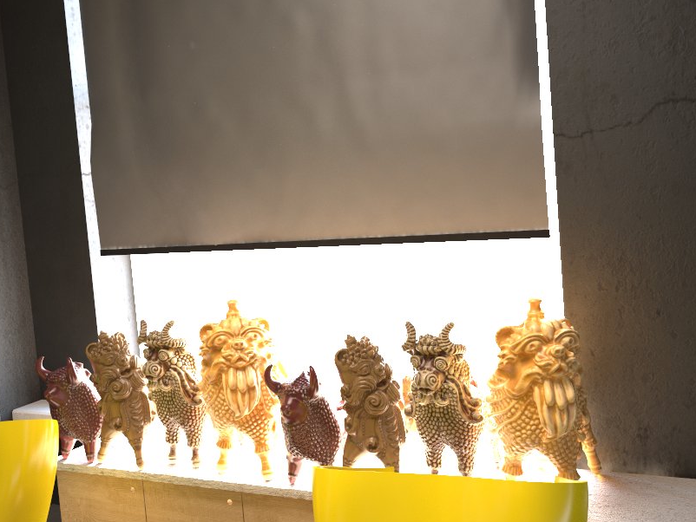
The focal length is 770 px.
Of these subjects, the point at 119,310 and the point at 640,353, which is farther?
the point at 119,310

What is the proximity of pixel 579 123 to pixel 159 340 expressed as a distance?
1664mm

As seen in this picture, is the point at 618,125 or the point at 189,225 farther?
the point at 189,225

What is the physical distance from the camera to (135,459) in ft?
9.77

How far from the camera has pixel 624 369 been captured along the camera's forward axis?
2.54 meters

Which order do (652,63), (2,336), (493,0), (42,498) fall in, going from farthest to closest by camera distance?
(2,336), (493,0), (42,498), (652,63)

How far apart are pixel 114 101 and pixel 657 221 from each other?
2.49m

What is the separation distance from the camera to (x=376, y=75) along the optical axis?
303 centimetres

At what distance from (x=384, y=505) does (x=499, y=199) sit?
1433 millimetres

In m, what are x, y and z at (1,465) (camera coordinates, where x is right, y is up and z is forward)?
(-1.08, -0.63, 2.44)

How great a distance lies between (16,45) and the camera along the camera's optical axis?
3.85 m

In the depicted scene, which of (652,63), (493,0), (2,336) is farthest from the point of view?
(2,336)

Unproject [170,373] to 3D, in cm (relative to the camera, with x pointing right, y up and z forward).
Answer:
(-65, -41, 285)

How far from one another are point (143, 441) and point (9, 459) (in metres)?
0.91

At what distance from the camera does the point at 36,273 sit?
398 centimetres

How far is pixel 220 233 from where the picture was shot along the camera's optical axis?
11.3ft

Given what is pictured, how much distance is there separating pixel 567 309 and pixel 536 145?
0.62 m

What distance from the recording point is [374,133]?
3.05 m

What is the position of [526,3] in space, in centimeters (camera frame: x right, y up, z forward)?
(65, 94, 276)

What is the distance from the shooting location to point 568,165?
2.53 meters

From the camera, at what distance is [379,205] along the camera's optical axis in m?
3.09

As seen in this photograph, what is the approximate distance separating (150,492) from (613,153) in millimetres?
2105

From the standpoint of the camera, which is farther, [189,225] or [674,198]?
[189,225]
